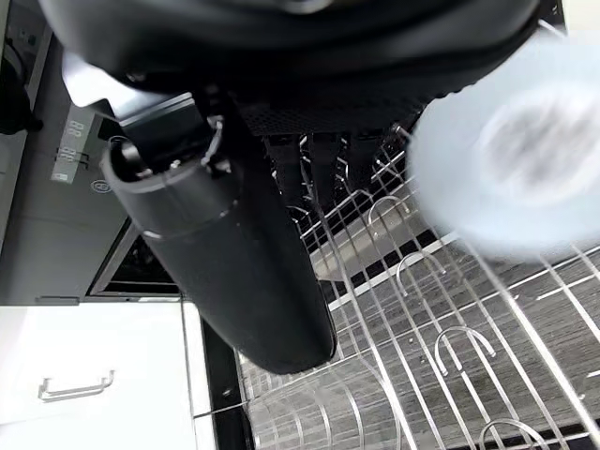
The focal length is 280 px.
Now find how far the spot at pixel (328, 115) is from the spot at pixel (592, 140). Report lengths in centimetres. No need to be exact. 23 centimetres
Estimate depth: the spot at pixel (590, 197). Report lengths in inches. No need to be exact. 8 inches
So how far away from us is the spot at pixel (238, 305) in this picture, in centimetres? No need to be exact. 7 centimetres
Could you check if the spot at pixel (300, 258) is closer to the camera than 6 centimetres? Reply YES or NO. NO
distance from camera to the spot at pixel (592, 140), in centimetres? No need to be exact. 19 centimetres
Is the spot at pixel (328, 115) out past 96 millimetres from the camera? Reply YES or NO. NO
